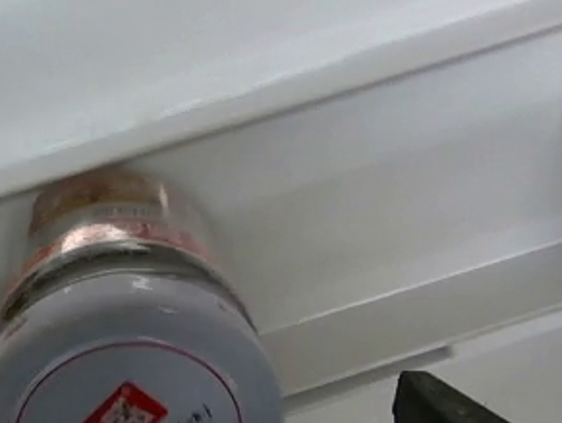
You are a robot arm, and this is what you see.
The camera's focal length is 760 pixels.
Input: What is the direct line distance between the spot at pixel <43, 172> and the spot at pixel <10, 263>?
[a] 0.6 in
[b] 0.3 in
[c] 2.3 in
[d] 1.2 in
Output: [d] 1.2 in
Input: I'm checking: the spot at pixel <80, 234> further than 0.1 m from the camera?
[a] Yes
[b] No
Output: [a] Yes
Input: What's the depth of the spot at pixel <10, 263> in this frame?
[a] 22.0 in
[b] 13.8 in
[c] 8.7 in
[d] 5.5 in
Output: [c] 8.7 in
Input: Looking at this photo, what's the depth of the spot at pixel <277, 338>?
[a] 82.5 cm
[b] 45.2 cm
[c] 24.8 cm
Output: [c] 24.8 cm
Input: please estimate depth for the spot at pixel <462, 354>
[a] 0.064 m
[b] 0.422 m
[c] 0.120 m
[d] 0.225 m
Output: [d] 0.225 m
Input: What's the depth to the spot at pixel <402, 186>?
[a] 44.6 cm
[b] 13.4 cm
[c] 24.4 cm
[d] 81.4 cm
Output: [c] 24.4 cm
